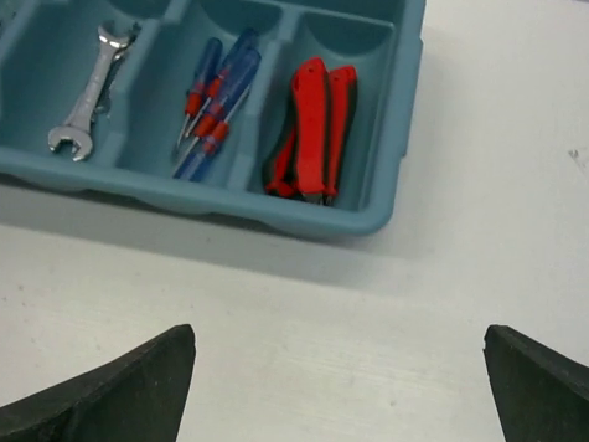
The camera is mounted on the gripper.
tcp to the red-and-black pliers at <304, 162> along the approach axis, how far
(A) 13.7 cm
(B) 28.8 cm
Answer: B
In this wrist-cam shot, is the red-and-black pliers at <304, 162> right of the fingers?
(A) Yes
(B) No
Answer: B
